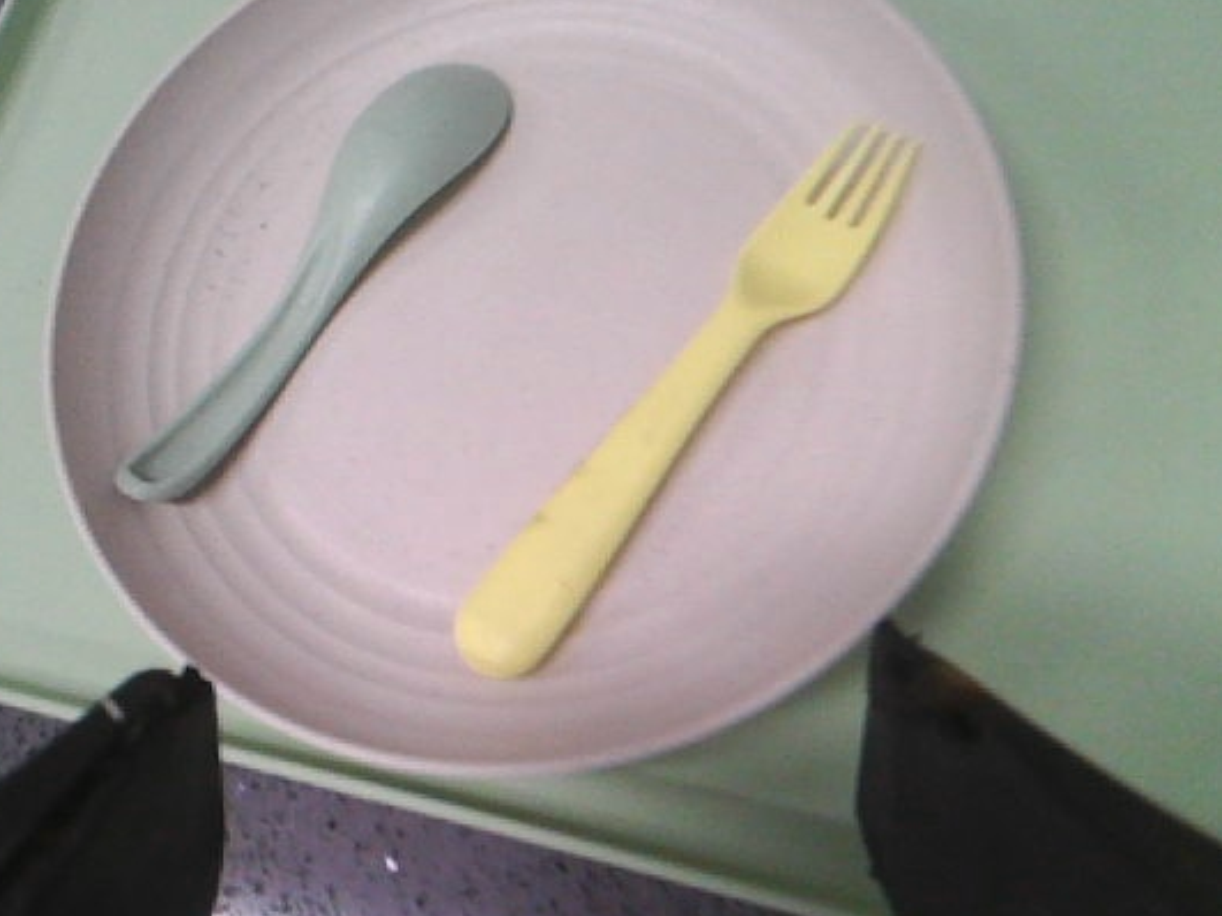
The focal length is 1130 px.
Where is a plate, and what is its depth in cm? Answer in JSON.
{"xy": [684, 51], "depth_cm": 30.2}
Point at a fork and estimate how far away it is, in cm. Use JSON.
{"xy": [811, 242], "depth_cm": 27.4}
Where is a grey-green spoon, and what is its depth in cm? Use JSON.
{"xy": [429, 127], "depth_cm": 29.6}
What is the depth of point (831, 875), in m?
0.228
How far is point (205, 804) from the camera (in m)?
0.112
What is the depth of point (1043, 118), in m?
0.284
